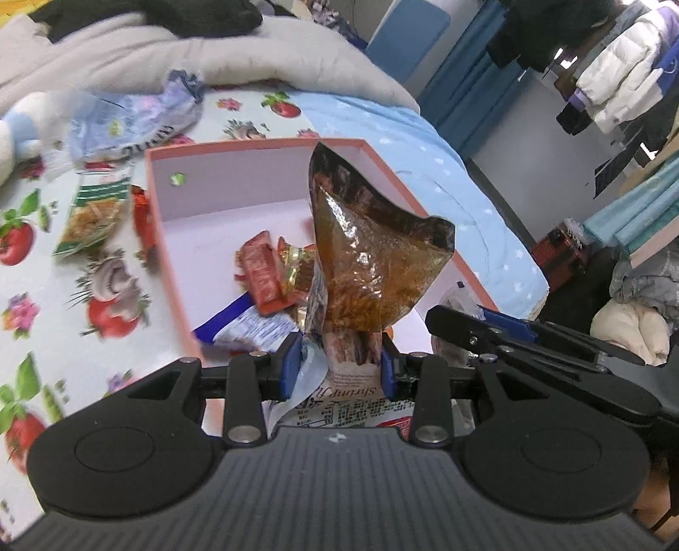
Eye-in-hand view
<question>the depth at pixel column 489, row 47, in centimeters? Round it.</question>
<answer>About 105 cm</answer>
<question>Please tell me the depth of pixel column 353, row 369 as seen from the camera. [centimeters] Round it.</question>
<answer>About 12 cm</answer>
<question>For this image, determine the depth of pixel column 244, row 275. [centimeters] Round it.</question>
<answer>About 38 cm</answer>
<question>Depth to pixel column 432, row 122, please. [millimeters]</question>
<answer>About 2237 mm</answer>
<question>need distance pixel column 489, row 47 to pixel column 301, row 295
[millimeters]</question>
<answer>About 1415 mm</answer>
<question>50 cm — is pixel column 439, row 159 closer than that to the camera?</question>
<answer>No</answer>
